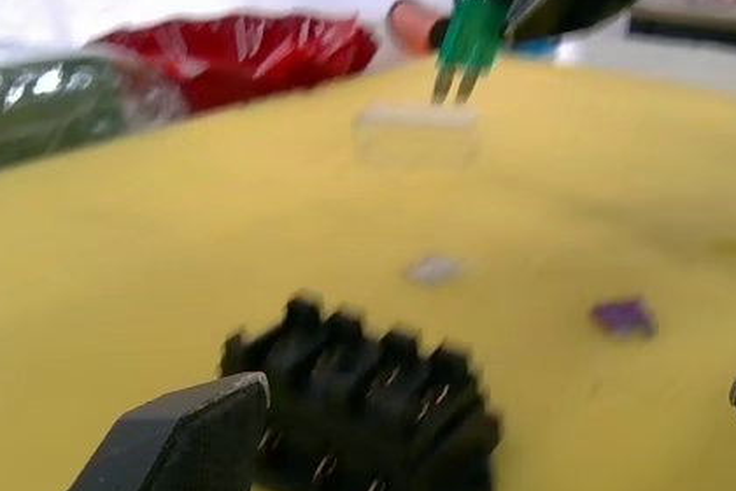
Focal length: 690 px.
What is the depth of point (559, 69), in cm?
59.6
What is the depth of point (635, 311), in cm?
24.9
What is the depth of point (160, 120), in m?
0.49
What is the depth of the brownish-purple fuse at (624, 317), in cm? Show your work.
Real size ≈ 2.3 cm
Edges: (591, 317), (654, 317)
Size in pixels = 654 - 591 = 63 px
Distance from the camera = focal length × real size / size in pixels = 690 × 2.3 / 63 = 25.2 cm
